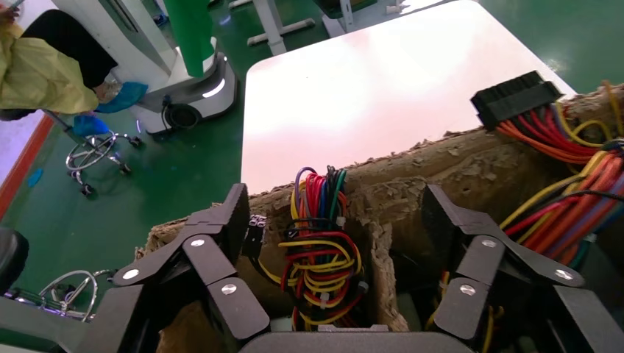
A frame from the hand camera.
### closer to camera: the spot at pixel <506, 201> or the spot at pixel <568, 13>? Use a full sentence.
The spot at pixel <506, 201> and the spot at pixel <568, 13> differ in depth, and the closer of them is the spot at pixel <506, 201>.

### closer to camera: the spot at pixel <486, 129> or the spot at pixel <337, 83>? Use a full sentence.
The spot at pixel <486, 129> and the spot at pixel <337, 83> differ in depth, and the closer of them is the spot at pixel <486, 129>.

### closer to camera: the spot at pixel <338, 179> or the spot at pixel <103, 127>? Use a full sentence.
The spot at pixel <338, 179> and the spot at pixel <103, 127> differ in depth, and the closer of them is the spot at pixel <338, 179>.

